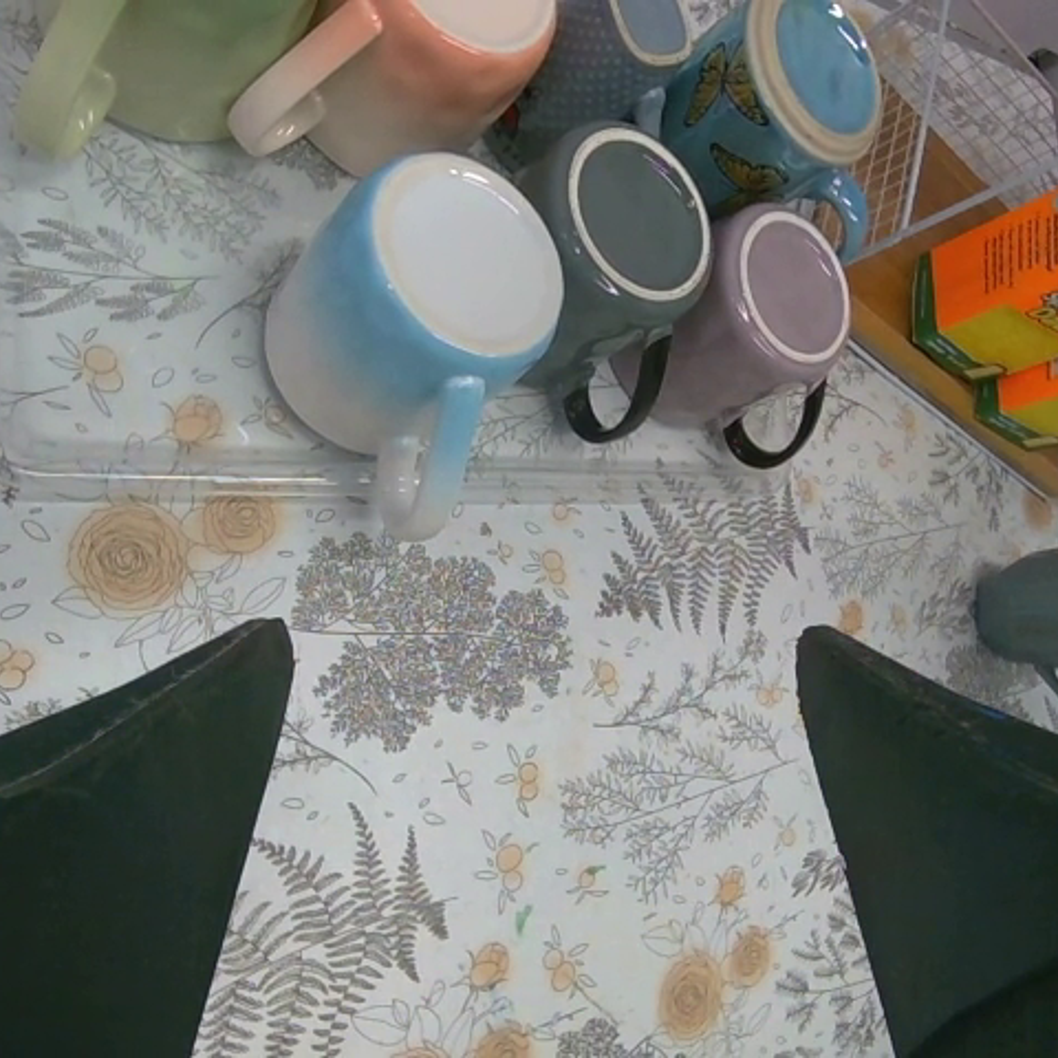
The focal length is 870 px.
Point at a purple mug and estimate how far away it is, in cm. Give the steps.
Pixel: (765, 331)
Opposite edges: (689, 426), (828, 241)
Size in pixels = √((828 − 689)² + (426 − 241)²) = 231 px
Physical size ≈ 10.8 cm
Depth = focal length × physical size / size in pixels = 870 × 10.8 / 231 = 40.7 cm
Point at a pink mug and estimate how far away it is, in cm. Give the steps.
Pixel: (393, 78)
Opposite edges: (247, 88), (521, 88)
Size in pixels = 521 − 247 = 274 px
Physical size ≈ 9.9 cm
Depth = focal length × physical size / size in pixels = 870 × 9.9 / 274 = 31.4 cm
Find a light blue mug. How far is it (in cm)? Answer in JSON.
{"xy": [417, 307], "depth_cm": 27.1}
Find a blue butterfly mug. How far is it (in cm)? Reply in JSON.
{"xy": [770, 115], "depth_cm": 35.7}
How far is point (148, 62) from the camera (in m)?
0.29
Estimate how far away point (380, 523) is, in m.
0.36
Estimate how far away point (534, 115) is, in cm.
38.4
